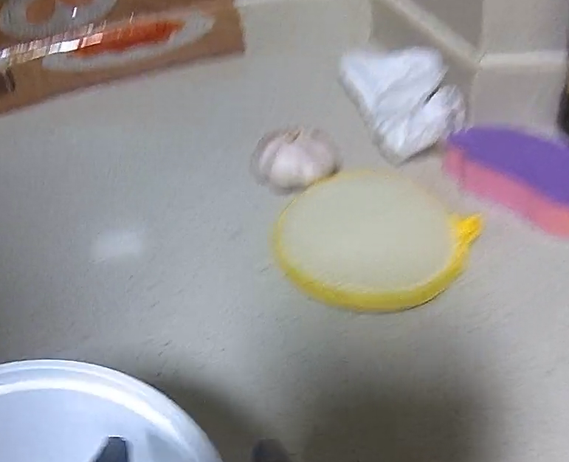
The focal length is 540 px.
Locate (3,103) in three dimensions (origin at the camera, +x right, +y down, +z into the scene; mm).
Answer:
(-274, -137, 477)

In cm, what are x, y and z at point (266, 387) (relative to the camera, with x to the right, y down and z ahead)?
(-0.7, 7.2, 24.2)

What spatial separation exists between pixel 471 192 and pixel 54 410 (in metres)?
0.29

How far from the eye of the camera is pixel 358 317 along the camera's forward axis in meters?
0.27

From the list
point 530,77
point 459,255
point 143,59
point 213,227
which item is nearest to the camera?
point 459,255

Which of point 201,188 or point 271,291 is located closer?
point 271,291

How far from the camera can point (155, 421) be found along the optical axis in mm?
144

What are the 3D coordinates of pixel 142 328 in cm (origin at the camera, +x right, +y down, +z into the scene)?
(-7.4, 5.0, 27.1)

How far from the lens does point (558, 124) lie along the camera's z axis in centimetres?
40.7

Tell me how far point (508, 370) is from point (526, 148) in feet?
0.53

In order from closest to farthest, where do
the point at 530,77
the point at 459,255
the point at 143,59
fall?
the point at 459,255 → the point at 530,77 → the point at 143,59

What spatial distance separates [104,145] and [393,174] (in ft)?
0.75

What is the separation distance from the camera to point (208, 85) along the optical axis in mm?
481

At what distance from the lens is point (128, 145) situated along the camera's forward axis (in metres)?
0.41

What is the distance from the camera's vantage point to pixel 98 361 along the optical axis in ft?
0.84

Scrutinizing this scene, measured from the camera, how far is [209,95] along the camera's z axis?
466 millimetres

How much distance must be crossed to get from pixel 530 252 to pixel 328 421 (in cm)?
16.8

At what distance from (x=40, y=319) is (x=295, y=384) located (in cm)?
14.9

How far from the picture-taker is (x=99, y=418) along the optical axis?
0.505ft

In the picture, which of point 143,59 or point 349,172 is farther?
point 143,59

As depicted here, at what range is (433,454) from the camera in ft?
0.70

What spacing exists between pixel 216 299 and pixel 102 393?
0.14 metres
